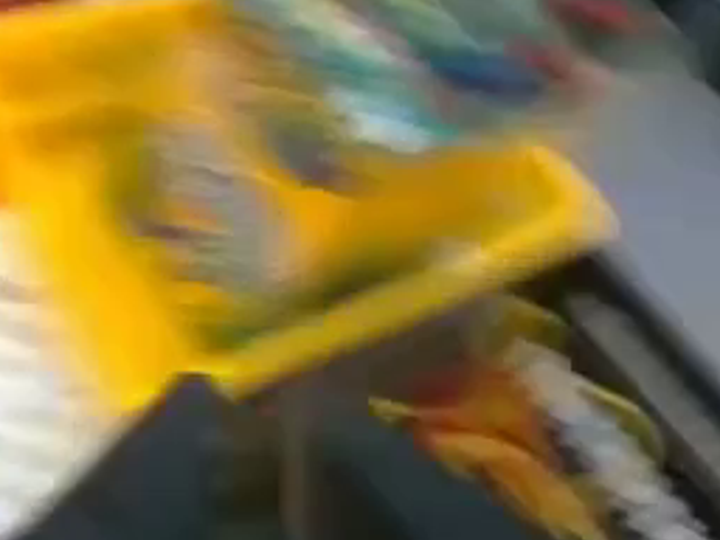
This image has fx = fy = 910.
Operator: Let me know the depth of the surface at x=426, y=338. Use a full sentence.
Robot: The distance from the camera to the surface at x=426, y=338 comes out to 244 mm.
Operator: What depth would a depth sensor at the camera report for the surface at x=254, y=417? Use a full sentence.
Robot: Measured from the camera, the surface at x=254, y=417 is 208 mm away.
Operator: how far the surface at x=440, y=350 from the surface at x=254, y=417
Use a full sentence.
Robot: A string stretched from the surface at x=440, y=350 to the surface at x=254, y=417 would measure 66 mm.
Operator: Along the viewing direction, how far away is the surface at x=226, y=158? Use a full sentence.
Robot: The z-distance from the camera to the surface at x=226, y=158 is 227 mm.
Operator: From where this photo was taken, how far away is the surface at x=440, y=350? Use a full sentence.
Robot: From where the picture was taken, the surface at x=440, y=350 is about 256 mm away.
